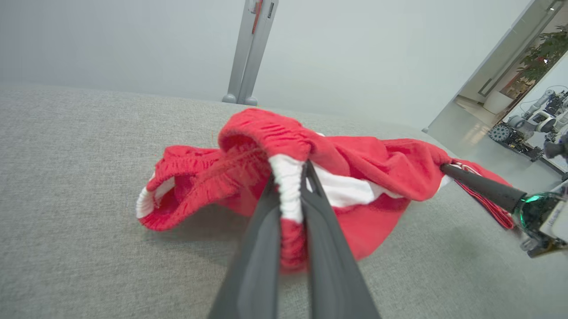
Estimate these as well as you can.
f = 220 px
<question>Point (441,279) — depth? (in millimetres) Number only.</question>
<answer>215</answer>
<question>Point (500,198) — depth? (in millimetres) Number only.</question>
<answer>215</answer>
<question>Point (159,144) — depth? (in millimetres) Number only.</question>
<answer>223</answer>
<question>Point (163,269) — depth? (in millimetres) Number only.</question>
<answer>141</answer>
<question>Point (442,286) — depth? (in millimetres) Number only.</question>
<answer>209</answer>
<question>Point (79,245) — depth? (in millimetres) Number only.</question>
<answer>134</answer>
